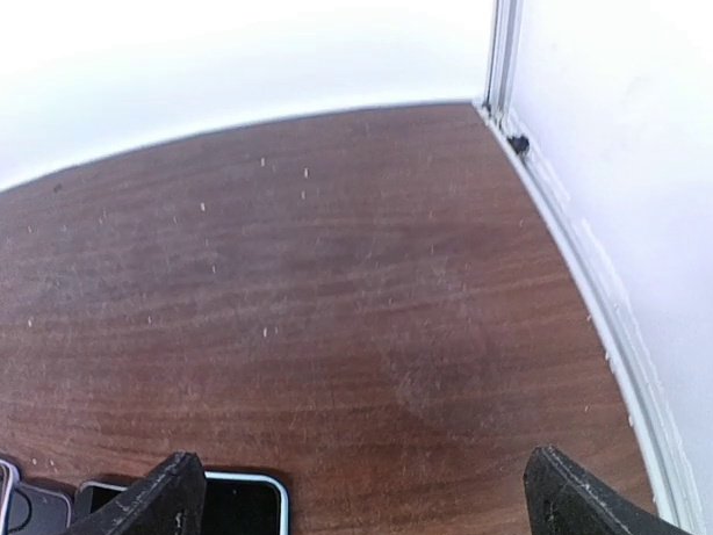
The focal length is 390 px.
Operator: Between the surface at (x=588, y=397) and the surface at (x=139, y=387), what's the distance? I need it in cm. Leave out the unit.
Robot: 32.5
Operator: depth from camera for the surface at (x=117, y=410)
I need it in cm. Leave out the unit.
Robot: 24.6
Operator: Say the depth of the surface at (x=139, y=387). I need it in cm. Leave out the unit.
Robot: 25.8
Operator: Can you tell how far the surface at (x=156, y=77) is from the camera? I need it in cm. Leave out the unit.
Robot: 44.1
